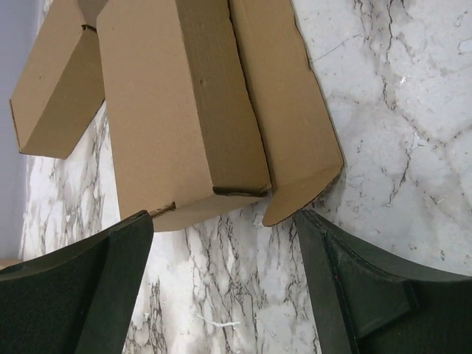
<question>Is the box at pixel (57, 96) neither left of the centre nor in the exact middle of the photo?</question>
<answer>No.</answer>
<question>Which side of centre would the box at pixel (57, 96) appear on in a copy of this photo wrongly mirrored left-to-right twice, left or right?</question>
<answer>Left.</answer>
